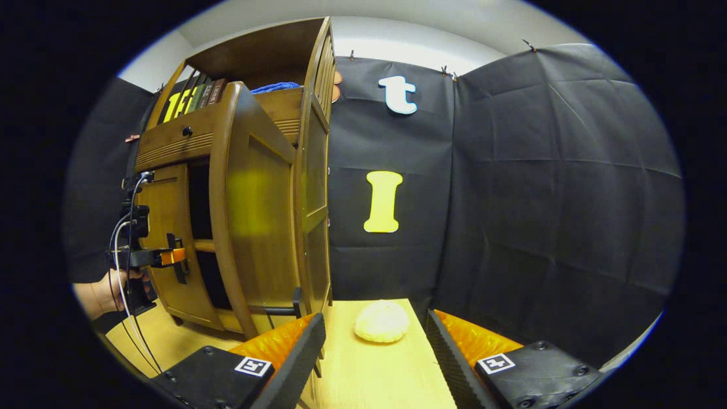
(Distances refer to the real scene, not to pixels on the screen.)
distance from the point at (x=449, y=348) to the point at (x=546, y=280) is roughly 45.3 centimetres
Comparing the point at (x=542, y=268) and the point at (x=391, y=276), the more distant object is the point at (x=391, y=276).
The range from the camera to the point at (x=405, y=236) is 61.7 centimetres.
The depth of the point at (x=346, y=243) is 56.7 centimetres.
The real-world distance between the point at (x=346, y=243) and the point at (x=410, y=238) is approximately 19.6 centimetres.
